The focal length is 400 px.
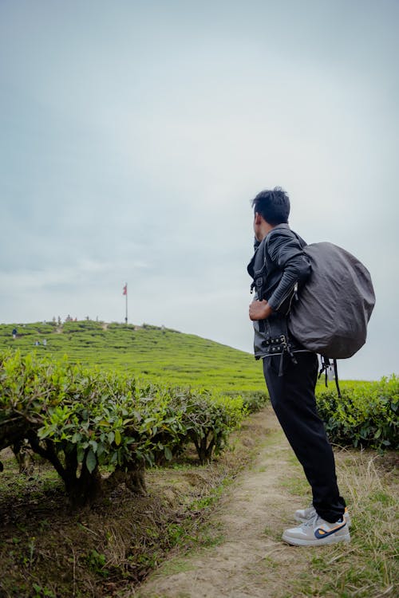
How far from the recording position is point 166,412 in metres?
3.30

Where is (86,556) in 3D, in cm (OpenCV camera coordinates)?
(-67, 154, 239)

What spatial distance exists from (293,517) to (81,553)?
152cm

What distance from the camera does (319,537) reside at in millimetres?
2398

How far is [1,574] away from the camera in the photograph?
2033 mm

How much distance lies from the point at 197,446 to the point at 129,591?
291cm

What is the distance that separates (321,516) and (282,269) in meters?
1.52

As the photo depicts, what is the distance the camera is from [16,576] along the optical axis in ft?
6.76

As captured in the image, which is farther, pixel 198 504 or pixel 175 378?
pixel 175 378

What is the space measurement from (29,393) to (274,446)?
513 cm

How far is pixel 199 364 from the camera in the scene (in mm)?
22094

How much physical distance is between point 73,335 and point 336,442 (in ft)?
106

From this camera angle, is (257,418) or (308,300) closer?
(308,300)

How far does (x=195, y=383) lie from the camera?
36.4 ft

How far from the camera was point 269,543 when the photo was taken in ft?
8.20

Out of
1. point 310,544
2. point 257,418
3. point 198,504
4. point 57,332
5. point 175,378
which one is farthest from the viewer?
point 57,332

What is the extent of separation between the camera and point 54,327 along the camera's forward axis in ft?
129

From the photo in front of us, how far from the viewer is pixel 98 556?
242 cm

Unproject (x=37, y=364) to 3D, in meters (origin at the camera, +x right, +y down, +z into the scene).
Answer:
(-1.09, 0.44, 2.69)

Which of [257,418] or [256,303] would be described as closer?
[256,303]

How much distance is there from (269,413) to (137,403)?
27.8ft

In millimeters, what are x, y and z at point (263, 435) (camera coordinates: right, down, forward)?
(1265, 2696, 7922)

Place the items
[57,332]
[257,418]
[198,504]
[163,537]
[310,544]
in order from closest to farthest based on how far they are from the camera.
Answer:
[310,544], [163,537], [198,504], [257,418], [57,332]
